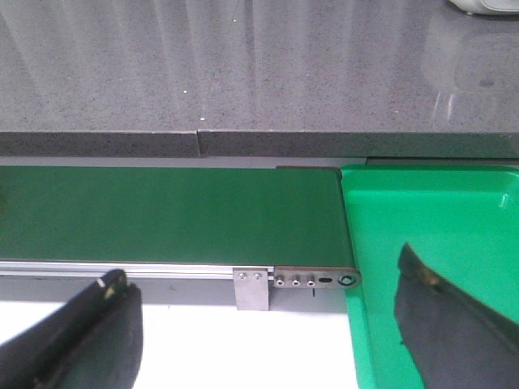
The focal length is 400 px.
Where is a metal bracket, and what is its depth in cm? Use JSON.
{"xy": [251, 281], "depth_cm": 38.6}
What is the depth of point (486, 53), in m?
0.680
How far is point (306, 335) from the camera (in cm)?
39.7
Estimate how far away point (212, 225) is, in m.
0.418
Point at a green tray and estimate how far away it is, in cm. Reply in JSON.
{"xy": [456, 214], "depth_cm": 51.7}
